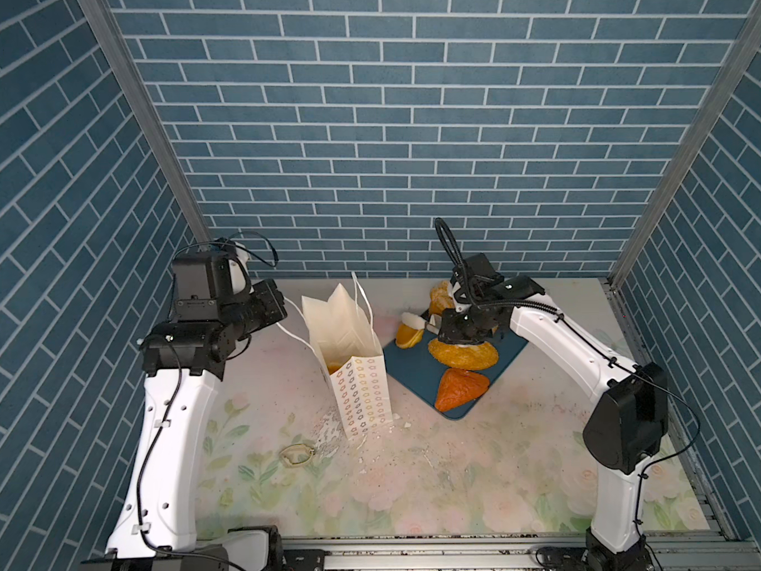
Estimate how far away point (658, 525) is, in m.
0.812
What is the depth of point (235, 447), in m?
0.915
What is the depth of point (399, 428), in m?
0.943
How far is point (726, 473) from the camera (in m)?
0.851
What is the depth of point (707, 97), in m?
0.873
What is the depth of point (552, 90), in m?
0.865
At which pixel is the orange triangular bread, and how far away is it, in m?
(456, 388), 0.955 m
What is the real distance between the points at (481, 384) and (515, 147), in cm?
56.5
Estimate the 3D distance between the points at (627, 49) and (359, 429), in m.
0.953
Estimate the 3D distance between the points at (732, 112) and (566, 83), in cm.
34.6
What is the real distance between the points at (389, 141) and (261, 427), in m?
0.725
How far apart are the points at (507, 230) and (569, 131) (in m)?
0.291
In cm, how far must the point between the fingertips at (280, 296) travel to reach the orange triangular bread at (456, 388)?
45.7
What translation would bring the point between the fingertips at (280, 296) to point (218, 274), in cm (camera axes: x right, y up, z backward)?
-1.6, 1.7, 20.4
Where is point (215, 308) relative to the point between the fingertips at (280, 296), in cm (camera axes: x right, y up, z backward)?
-1.3, -2.6, 22.0
